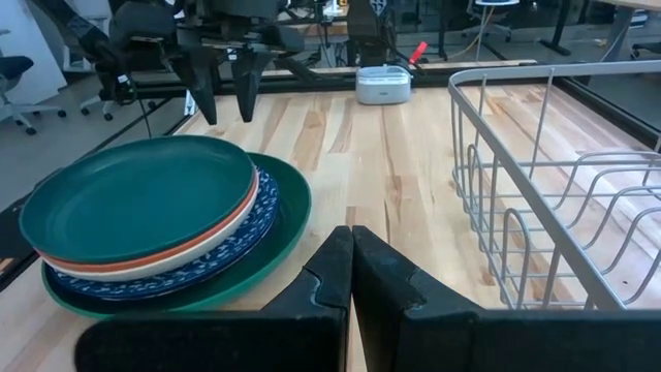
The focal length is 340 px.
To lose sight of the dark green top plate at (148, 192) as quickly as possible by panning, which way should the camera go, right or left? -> right
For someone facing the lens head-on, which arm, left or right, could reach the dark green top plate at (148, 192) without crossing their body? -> right
